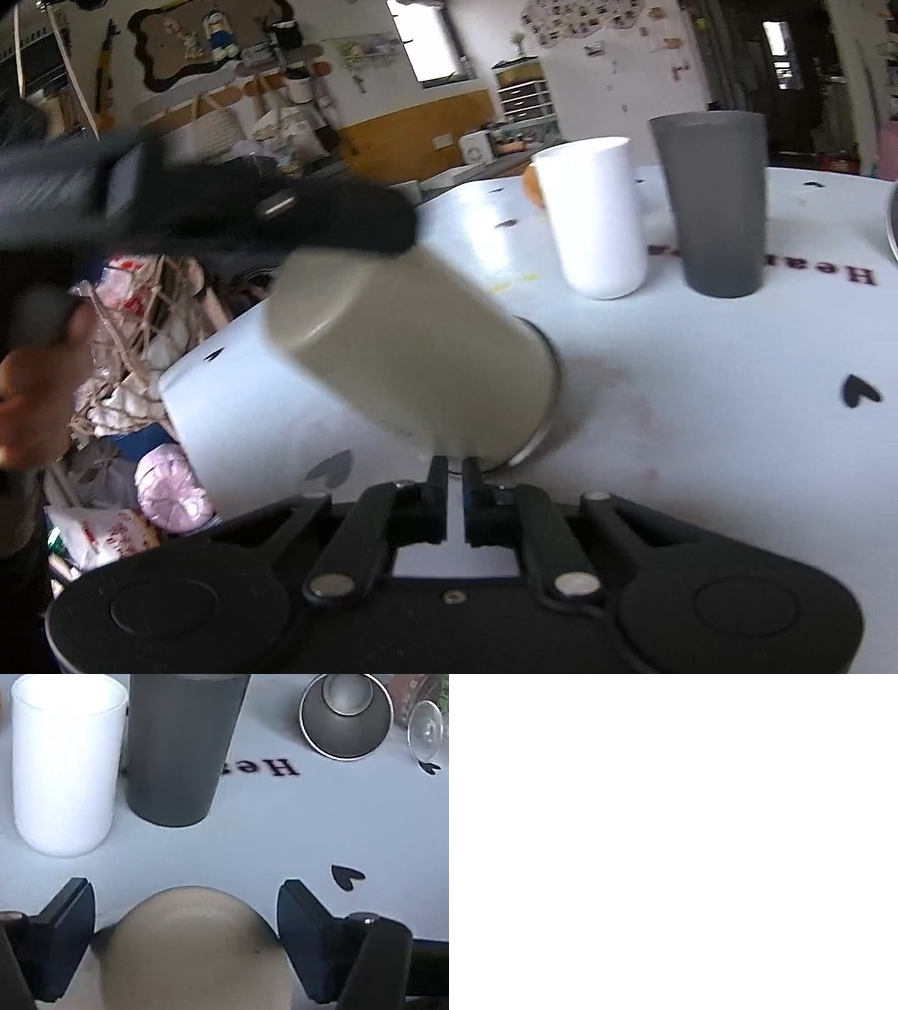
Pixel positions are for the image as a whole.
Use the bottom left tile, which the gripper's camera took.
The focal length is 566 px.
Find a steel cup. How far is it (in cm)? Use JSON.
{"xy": [345, 714], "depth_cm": 45.8}
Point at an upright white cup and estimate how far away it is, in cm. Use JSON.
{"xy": [68, 759], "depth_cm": 27.6}
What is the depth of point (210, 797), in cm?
36.3
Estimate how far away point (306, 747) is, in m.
0.48
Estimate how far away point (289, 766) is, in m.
0.45
